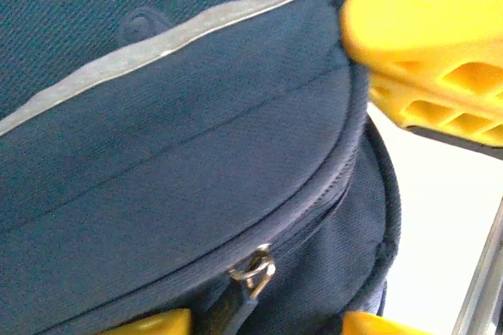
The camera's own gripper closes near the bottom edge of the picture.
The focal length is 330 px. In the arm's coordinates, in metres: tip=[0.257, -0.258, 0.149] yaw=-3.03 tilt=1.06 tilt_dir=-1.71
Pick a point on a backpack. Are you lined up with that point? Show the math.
Backpack: at (181, 135)
Spot straight below the gripper: (268, 327)
Gap right in the image: about -0.035 m
Gap up in the image: about 0.033 m
Image right, in the arm's axes = (cos(yaw), sin(yaw)) = (cos(-3.03), sin(-3.03)) = (-0.994, -0.111)
Image up, in the arm's axes = (-sin(yaw), cos(yaw)) = (0.111, -0.994)
Move = gap right * image right + gap up * image up = -0.035 * (-0.994, -0.111) + 0.033 * (0.111, -0.994) = (0.038, -0.029) m
Goal = tip + move = (0.257, -0.258) + (0.038, -0.029) = (0.295, -0.287) m
Distance to move = sqrt(0.038^2 + (-0.029)^2) = 0.048 m
Lined up (within 0.02 m)? 0.048 >= 0.02, so no
